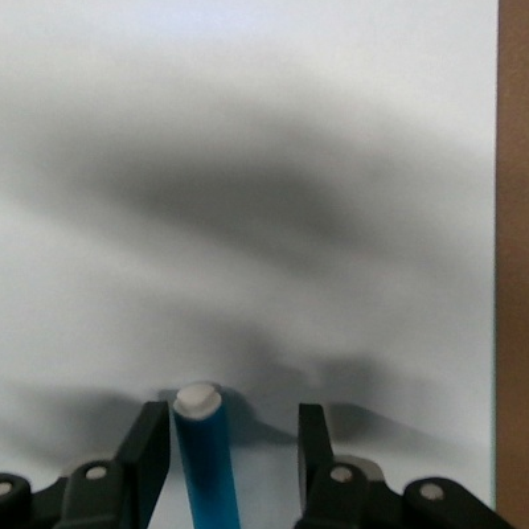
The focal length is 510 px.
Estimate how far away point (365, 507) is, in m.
0.106
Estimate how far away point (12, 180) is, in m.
0.149
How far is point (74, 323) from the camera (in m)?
0.160
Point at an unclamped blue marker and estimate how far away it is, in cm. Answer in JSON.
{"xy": [210, 476], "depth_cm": 15.9}
